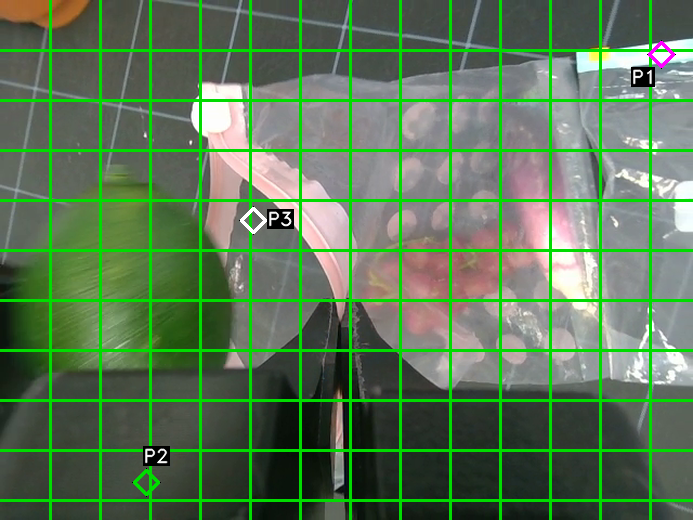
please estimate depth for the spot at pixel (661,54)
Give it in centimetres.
32.3 cm
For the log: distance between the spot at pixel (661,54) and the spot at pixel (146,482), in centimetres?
42.6 cm
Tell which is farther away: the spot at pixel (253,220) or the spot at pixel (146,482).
the spot at pixel (253,220)
